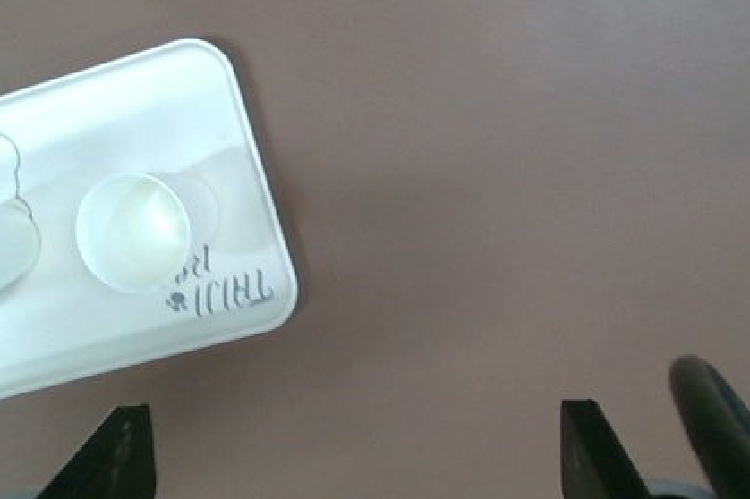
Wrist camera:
Q1. From the camera's view, does the tray at 153,111 sit left or right of the gripper?
A1. Left

Q2. To steer the gripper toward the tray at 153,111, which vertical direction in the image is correct?
A2. Up

